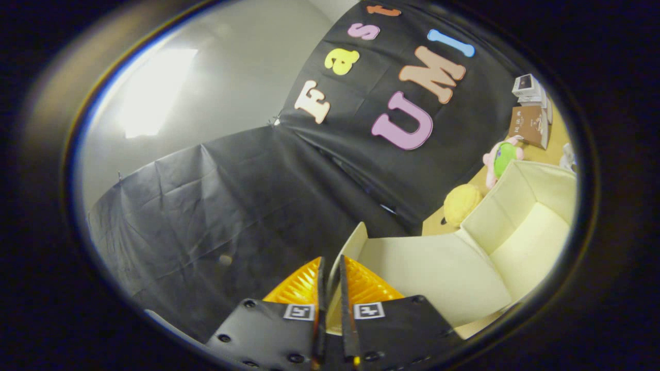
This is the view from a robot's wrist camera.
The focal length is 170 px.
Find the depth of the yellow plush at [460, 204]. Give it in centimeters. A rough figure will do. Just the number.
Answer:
47
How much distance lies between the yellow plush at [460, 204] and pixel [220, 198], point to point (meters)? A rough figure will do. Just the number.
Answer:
0.99
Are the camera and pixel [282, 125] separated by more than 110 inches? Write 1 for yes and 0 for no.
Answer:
0
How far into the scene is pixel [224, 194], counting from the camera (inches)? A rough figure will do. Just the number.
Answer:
27
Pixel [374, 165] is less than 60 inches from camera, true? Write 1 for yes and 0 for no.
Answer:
1
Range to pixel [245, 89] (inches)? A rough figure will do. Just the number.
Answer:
39
